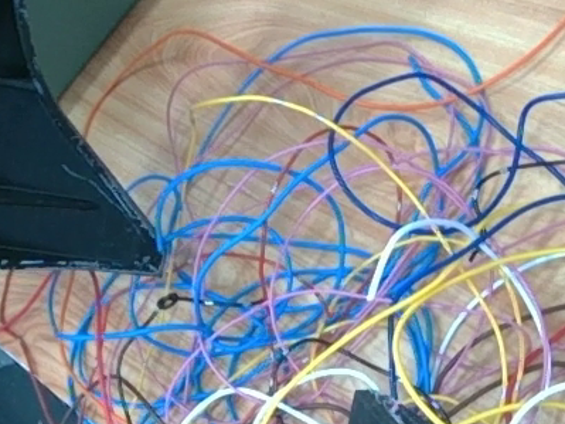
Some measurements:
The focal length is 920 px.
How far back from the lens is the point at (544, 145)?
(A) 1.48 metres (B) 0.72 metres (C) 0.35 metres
C
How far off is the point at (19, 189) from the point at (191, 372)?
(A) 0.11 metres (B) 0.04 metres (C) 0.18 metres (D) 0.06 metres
A
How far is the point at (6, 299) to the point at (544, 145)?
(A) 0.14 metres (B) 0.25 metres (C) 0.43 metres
B
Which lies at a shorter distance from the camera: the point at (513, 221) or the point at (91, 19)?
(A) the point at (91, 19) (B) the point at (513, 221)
B
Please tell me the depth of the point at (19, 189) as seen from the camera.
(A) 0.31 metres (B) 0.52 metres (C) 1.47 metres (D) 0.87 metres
A
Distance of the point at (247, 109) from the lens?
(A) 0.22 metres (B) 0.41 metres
B
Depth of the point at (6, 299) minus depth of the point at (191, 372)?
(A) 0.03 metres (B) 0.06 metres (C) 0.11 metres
B
